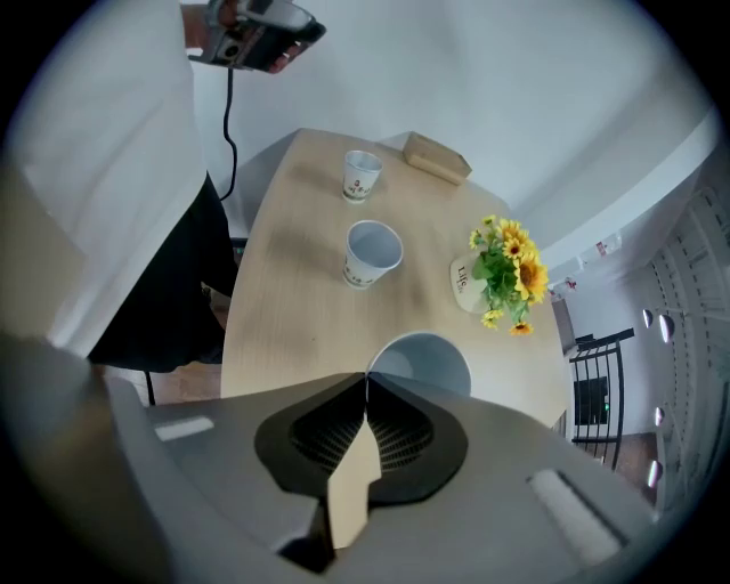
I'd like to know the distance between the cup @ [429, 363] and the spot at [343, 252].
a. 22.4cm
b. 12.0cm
a. 22.4cm
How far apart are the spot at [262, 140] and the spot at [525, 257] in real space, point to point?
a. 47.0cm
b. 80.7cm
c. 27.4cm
b. 80.7cm
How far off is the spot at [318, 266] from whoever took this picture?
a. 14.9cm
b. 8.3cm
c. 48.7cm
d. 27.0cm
d. 27.0cm
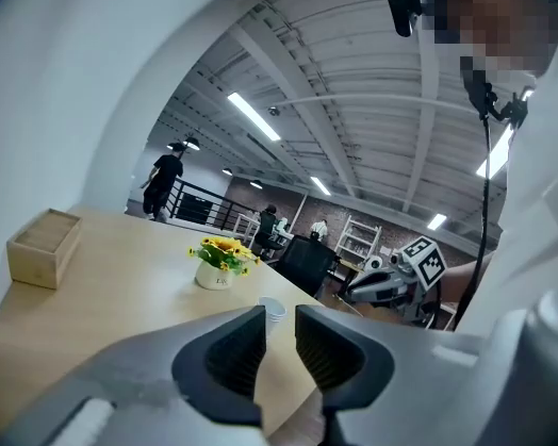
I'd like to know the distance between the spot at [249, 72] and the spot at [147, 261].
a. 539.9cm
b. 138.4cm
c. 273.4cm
c. 273.4cm
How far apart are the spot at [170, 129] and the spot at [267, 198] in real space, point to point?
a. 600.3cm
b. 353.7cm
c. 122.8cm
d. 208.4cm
b. 353.7cm
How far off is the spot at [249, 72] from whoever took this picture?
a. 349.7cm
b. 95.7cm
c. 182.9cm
c. 182.9cm
